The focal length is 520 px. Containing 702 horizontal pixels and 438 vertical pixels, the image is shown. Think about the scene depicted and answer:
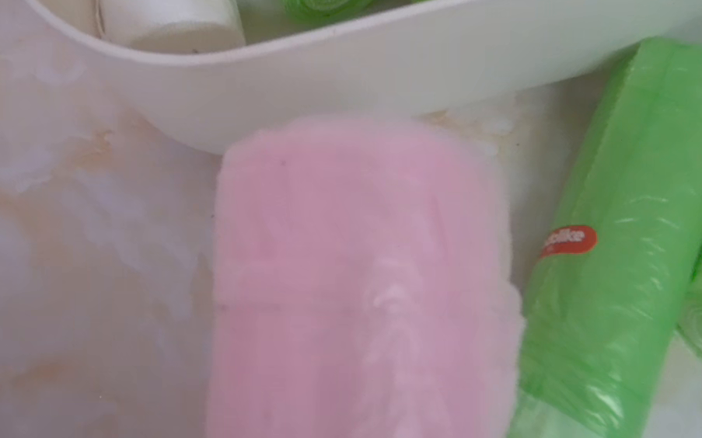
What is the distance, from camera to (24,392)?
0.166 m

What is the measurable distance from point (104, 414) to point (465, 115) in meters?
0.157

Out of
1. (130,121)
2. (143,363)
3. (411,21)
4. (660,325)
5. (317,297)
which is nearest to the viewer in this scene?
(317,297)

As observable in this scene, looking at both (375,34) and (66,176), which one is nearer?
(375,34)

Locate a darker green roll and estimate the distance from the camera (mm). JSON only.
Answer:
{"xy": [625, 262], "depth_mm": 148}

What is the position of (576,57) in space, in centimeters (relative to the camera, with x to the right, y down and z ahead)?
(7.4, -5.0, 17.1)

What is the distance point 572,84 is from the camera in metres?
0.202

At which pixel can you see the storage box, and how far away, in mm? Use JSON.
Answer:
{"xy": [503, 19], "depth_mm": 134}

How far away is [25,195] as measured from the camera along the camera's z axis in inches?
7.16

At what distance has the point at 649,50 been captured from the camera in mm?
167

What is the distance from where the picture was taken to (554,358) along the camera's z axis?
0.141 meters

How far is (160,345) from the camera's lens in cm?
17.2

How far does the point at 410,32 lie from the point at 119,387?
0.136 meters

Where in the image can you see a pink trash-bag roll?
[354, 374]

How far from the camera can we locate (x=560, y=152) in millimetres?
195

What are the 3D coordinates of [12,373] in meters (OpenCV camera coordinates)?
(-0.109, 0.046, 0.168)

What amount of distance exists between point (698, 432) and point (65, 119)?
24.1 cm

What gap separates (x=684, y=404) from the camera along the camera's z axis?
0.578 feet

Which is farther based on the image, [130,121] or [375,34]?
[130,121]

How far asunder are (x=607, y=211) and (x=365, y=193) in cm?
11.0
